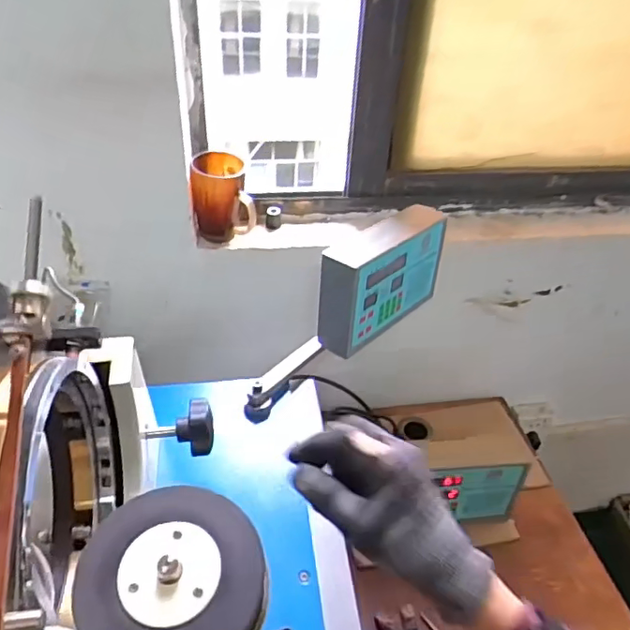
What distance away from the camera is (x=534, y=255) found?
89.4 cm

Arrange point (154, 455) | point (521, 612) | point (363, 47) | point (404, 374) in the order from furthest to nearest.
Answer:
point (404, 374)
point (363, 47)
point (154, 455)
point (521, 612)

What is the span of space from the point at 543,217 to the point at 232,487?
2.236ft

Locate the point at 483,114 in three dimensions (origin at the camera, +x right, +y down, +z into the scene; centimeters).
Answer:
(26.2, -31.2, 86.5)

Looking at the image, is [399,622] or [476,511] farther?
[476,511]

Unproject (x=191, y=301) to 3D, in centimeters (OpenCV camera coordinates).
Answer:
(-20.3, -2.2, 91.6)

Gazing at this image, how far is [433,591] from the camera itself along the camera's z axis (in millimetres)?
340

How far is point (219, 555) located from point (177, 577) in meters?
0.033

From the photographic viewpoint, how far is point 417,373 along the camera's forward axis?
1.033 metres

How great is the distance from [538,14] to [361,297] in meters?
0.481

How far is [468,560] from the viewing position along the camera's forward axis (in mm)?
346

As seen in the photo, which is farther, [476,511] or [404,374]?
[404,374]

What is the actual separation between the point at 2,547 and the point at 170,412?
499 mm

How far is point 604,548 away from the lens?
5.121 ft

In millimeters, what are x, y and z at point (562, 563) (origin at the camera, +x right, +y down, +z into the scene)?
(388, 389, 868)

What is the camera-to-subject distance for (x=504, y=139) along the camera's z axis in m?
0.895

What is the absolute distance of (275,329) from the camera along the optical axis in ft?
2.822

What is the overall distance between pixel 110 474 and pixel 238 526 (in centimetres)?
19.6

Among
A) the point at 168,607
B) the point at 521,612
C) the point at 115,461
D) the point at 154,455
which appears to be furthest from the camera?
the point at 154,455

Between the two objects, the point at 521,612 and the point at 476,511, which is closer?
the point at 521,612

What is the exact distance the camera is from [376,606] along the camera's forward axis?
0.781m

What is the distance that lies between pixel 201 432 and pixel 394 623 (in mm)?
403

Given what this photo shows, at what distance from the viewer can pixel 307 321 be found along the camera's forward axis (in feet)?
2.710
